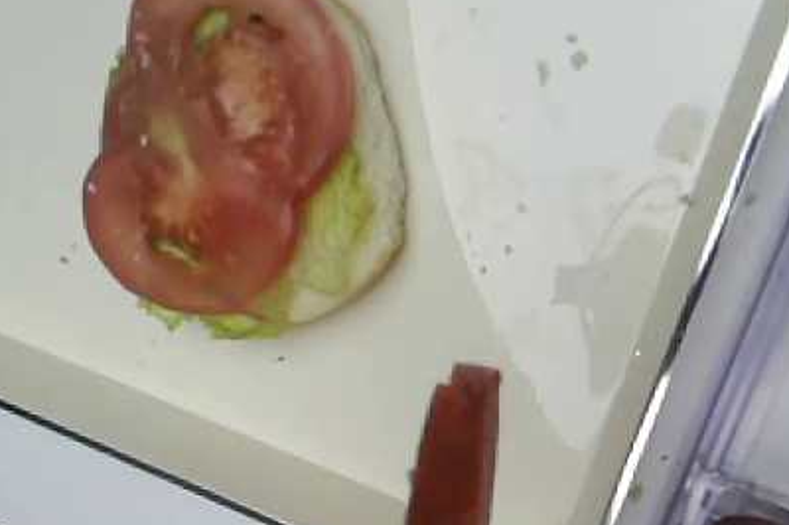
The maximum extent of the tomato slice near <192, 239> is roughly 5.6 centimeters.
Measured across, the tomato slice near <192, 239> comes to 3.8 centimeters.
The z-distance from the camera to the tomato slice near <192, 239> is 24.9 centimeters.
